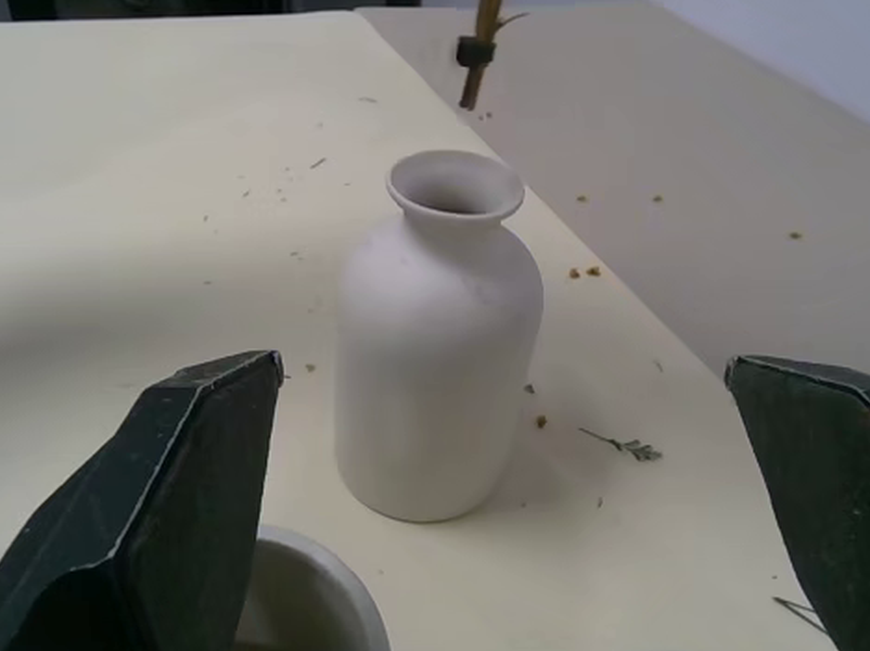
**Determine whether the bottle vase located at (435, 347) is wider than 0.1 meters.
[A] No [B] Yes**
[A]

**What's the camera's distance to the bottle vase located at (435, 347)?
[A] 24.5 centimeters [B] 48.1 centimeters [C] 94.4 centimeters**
[A]

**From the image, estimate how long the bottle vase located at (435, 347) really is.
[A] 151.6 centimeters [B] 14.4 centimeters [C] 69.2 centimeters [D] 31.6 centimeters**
[B]

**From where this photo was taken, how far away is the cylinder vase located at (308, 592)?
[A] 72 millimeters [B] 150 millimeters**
[B]

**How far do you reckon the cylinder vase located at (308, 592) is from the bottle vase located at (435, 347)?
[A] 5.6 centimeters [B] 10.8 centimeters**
[B]

